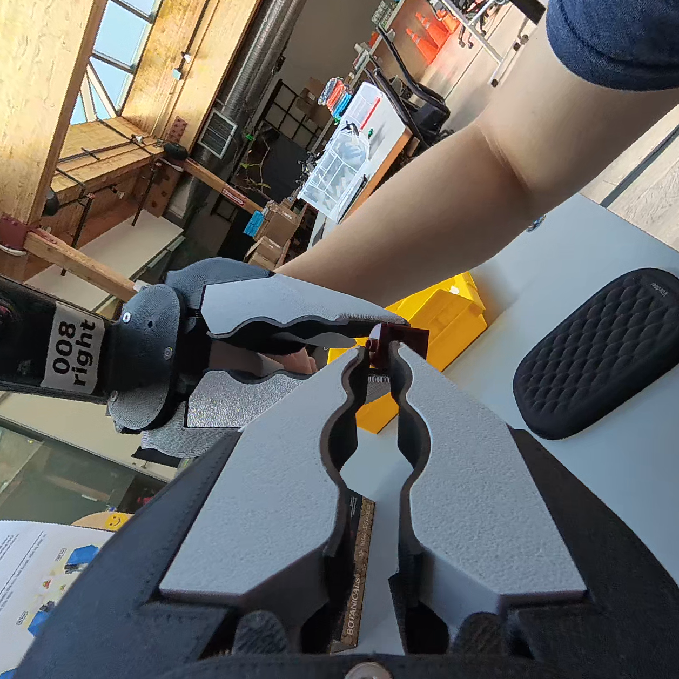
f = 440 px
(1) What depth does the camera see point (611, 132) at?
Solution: approximately 10.7 in
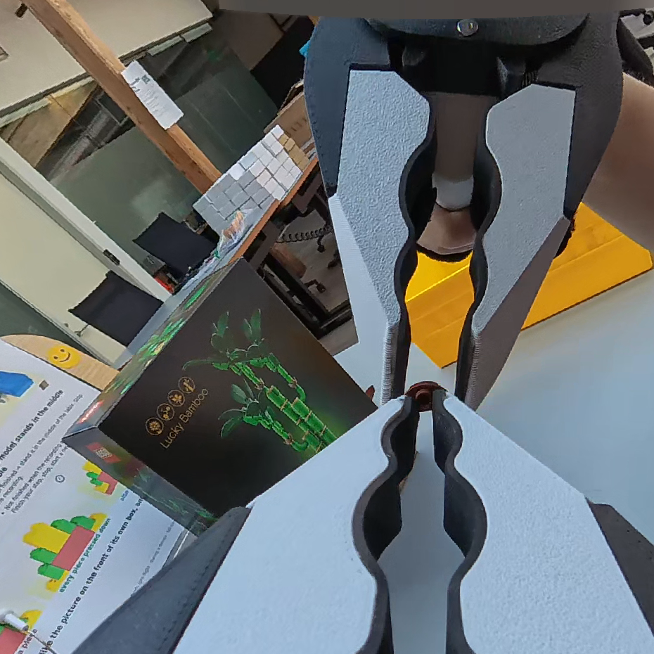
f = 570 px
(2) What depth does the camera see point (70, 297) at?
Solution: approximately 208.1 in
